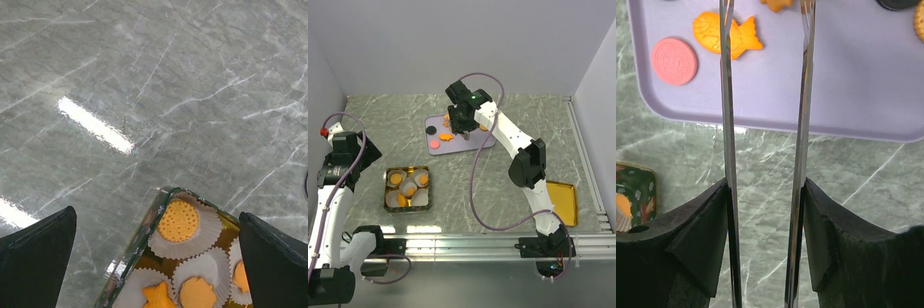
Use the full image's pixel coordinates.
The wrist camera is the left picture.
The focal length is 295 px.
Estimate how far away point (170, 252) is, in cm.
32.4
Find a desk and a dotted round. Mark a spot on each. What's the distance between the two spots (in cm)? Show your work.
Desk: pixel (95, 124), depth ≈ 32.0 cm
Dotted round: pixel (177, 219), depth ≈ 32.9 cm
Offset in the image plane ≈ 13.7 cm
Depth offset = 32.9 − 32.0 = 0.9 cm
Distance = √(offset in the image plane² + depth offset²) = √(13.7² + 0.9²) = 13.7 cm
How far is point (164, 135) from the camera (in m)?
0.340
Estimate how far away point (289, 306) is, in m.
0.089
